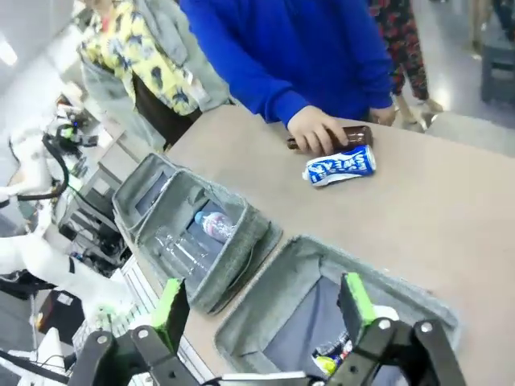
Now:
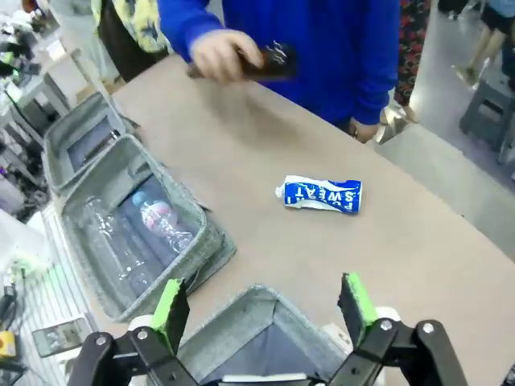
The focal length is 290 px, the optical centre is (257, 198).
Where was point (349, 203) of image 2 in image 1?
[362, 163]
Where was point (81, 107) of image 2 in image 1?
[139, 169]
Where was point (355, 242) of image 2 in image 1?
[378, 195]
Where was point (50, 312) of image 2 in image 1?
hidden
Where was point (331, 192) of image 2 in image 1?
[346, 161]
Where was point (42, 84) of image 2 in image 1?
[98, 171]
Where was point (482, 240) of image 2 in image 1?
[492, 156]
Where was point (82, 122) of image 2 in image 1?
[143, 181]
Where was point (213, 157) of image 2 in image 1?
[253, 172]
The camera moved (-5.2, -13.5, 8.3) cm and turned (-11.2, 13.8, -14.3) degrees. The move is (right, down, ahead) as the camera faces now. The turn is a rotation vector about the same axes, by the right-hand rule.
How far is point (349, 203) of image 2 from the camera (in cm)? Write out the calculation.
Match in image 1: (362, 163)
Lens distortion: small
With the camera's turn undone = (362, 163) rotated by (11.2, -13.8, 14.3) degrees = (303, 126)
Parallax in y = 126 - 203 = -77 px
Pixels from centre = 126 - 198 = -72 px
Depth = (focal length × move down - pixels from centre × move ahead) / parallax = (290 × (-13.5) - (-72) × 8.3) / (-77) = (-3915 - (-597.6)) / (-77) = -3317.4 / (-77) = 43.1 cm
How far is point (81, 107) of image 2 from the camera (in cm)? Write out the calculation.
Match in image 1: (139, 169)
Lens distortion: too large to triangulate
Depth by eye ≈ 70.7 cm
